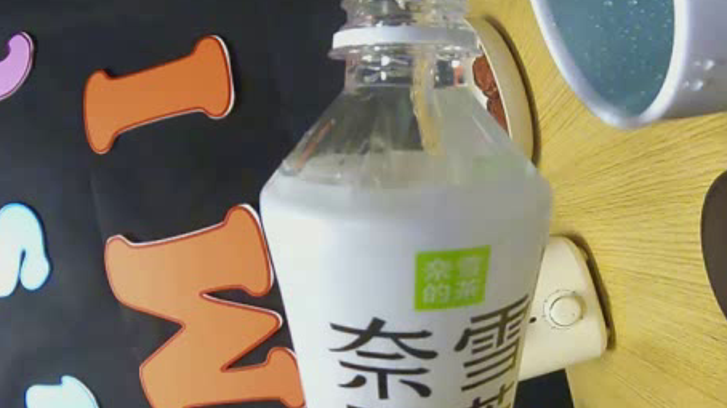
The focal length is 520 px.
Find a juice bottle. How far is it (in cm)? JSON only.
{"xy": [405, 309], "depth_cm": 8.6}
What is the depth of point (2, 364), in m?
0.704
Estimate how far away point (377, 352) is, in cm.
9.0
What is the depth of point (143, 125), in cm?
70.1
